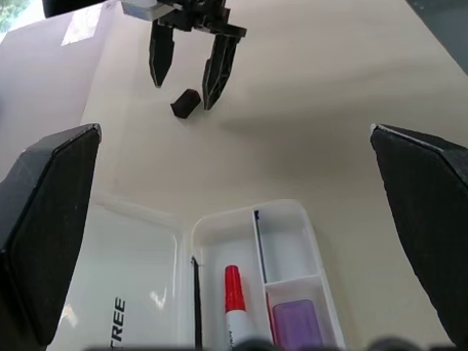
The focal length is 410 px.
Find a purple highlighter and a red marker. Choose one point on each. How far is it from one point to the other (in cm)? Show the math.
Purple highlighter: pixel (296, 317), depth: about 23.6 cm
Red marker: pixel (238, 322), depth: about 24.7 cm
Offset across the image: about 3.4 cm
Depth offset = 24.7 - 23.6 = 1.1 cm
Straight-line distance = sqrt(offset across the image^2 + depth offset^2) = sqrt(3.4^2 + 1.1^2) = 3.6 cm
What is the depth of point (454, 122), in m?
0.32
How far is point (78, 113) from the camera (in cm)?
49.8
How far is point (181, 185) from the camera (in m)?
0.36
